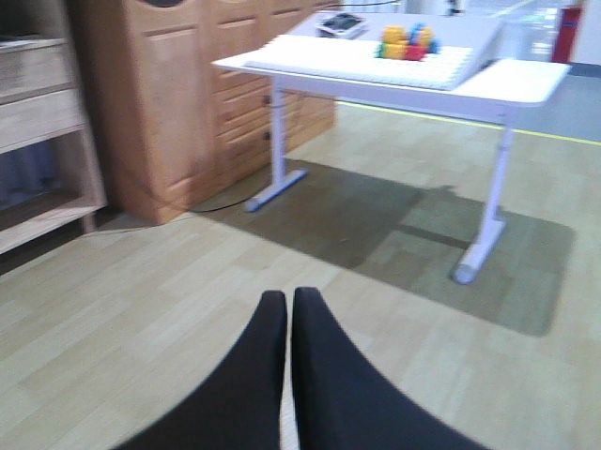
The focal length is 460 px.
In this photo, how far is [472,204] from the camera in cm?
205.8

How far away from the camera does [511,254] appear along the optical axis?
1710 millimetres

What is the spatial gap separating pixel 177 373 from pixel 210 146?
108.6 cm

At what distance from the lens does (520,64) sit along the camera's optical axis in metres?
1.570

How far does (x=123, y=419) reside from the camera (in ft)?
3.758

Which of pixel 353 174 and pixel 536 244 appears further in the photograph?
pixel 353 174

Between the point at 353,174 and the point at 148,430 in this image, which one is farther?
the point at 353,174

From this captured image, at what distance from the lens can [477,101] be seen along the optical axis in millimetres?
1279

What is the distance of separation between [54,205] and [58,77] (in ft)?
1.781

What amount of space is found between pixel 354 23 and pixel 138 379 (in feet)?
4.591

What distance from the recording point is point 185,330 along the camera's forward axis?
140.4 centimetres

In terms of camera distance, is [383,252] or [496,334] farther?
[383,252]

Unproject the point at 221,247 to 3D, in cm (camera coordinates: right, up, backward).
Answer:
(-26.3, -16.4, -178.8)

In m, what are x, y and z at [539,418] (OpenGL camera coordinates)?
(0.603, -0.514, -1.123)

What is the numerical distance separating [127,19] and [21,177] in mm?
873

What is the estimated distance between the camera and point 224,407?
68mm

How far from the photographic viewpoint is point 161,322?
1.436 m

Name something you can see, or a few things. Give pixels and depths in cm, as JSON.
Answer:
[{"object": "shelf", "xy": [42, 104], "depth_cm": 158.5}]
